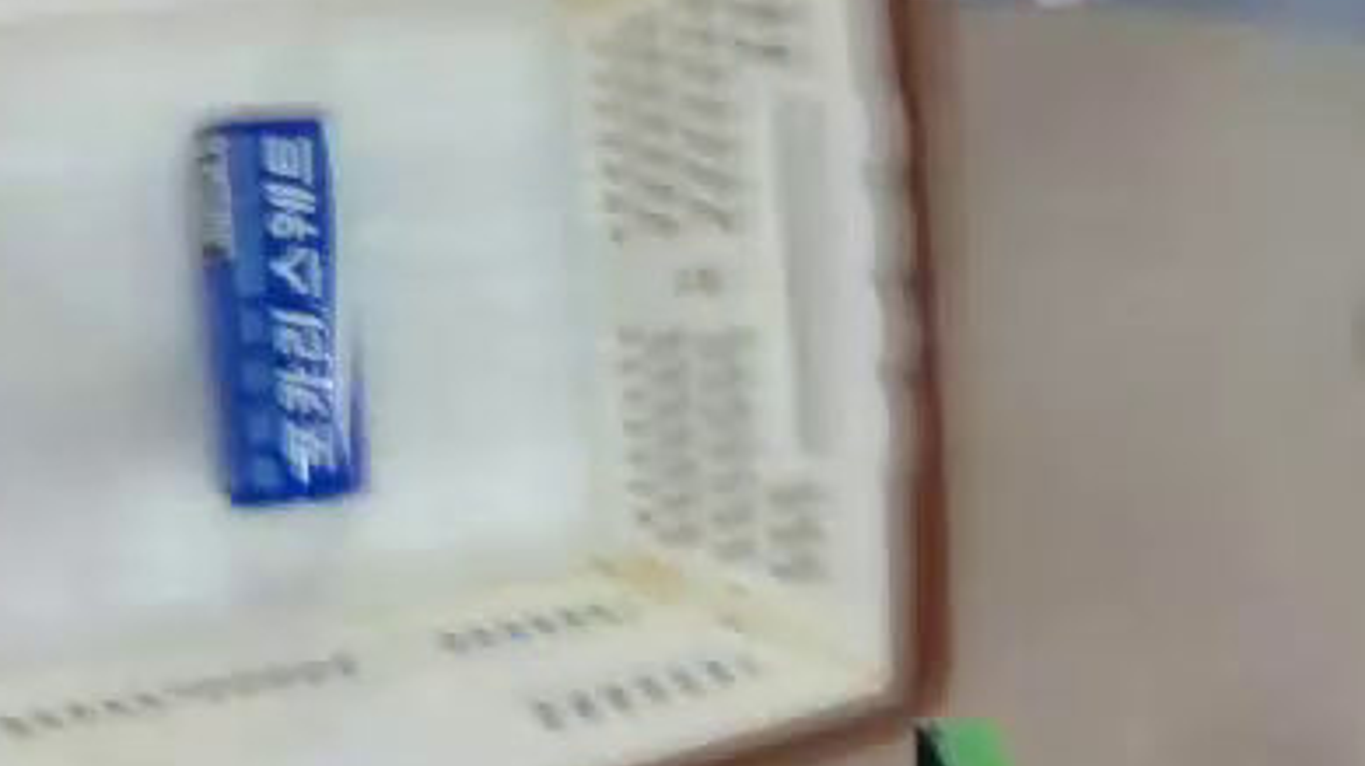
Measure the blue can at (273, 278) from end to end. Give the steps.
True size ≈ 13.1 cm
Edges: (258, 117), (295, 500)
Apparent size = √((295 − 258)² + (500 − 117)²) = 385 px
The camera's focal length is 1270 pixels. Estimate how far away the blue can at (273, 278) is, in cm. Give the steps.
Depth = focal length × true size ÷ apparent size = 1270 × 13.1 ÷ 385 = 43.2 cm
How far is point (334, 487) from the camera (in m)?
0.43
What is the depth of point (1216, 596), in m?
0.68
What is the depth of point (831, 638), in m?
0.36
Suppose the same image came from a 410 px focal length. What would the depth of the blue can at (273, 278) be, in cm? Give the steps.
Depth = focal length × true size ÷ apparent size = 410 × 13.1 ÷ 385 = 14.0 cm
